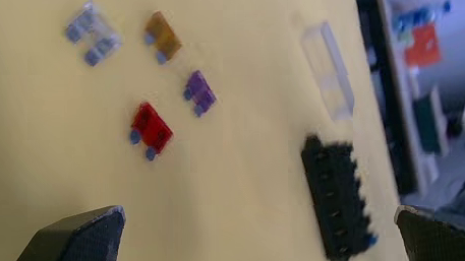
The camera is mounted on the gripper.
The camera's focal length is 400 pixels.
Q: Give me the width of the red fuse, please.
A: Somewhere near 18 millimetres.
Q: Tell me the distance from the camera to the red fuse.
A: I'd estimate 162 millimetres.
